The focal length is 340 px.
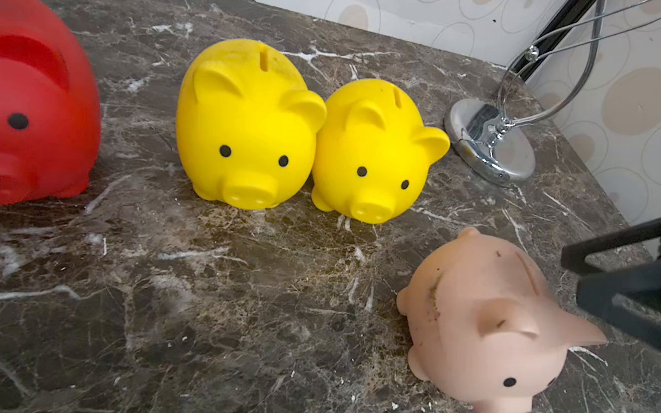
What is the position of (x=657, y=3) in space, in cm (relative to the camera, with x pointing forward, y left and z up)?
(57.7, -55.0, 31.7)

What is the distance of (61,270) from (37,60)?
0.372ft

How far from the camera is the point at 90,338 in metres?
0.20

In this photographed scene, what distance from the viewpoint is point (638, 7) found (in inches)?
23.60

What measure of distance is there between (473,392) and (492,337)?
1.58 inches

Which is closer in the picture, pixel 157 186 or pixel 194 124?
pixel 194 124

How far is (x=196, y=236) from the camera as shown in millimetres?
259

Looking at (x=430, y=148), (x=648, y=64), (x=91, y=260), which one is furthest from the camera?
(x=648, y=64)

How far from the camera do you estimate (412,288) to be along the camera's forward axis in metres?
0.25

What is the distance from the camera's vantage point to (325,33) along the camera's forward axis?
19.72 inches

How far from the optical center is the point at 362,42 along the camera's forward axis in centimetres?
53.1

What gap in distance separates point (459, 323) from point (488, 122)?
370mm

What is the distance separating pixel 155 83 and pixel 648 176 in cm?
76.3

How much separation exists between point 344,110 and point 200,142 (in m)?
0.10

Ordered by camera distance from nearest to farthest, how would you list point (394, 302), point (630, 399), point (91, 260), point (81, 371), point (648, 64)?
1. point (81, 371)
2. point (91, 260)
3. point (394, 302)
4. point (630, 399)
5. point (648, 64)

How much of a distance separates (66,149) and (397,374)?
256mm

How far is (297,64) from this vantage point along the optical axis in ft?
1.43

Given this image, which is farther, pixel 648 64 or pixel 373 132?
pixel 648 64

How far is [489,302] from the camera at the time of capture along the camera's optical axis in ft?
0.65

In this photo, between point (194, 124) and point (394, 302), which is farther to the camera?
point (394, 302)

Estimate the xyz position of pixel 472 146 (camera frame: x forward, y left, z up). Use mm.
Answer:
(446, -188, 72)

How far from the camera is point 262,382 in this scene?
21.6 cm

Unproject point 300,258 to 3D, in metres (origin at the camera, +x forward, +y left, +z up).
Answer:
(0.280, 0.025, -0.042)
